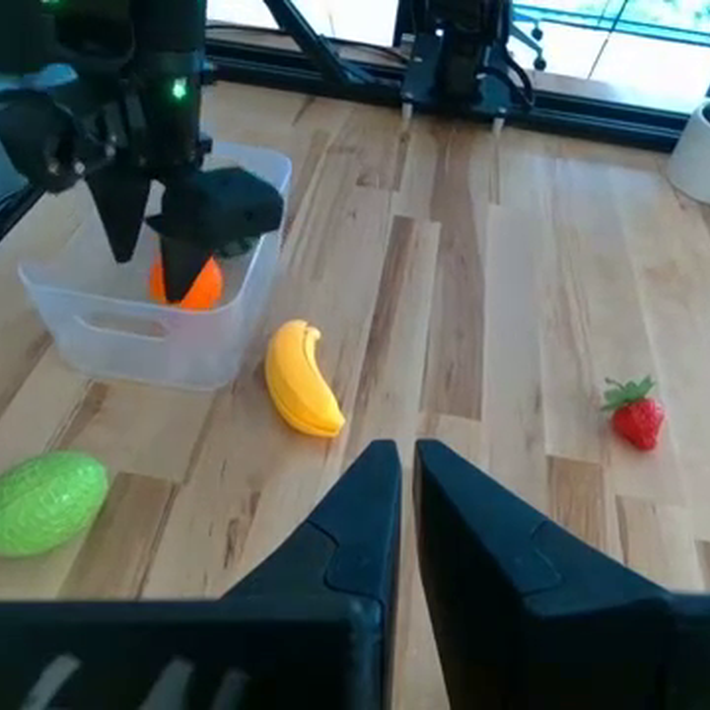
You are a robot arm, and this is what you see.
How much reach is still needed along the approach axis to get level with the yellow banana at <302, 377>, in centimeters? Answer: ~28.9 centimeters
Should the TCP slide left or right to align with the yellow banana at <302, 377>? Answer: Left
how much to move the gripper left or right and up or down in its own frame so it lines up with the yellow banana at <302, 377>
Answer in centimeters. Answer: Left by 3.9 centimeters and down by 10.3 centimeters
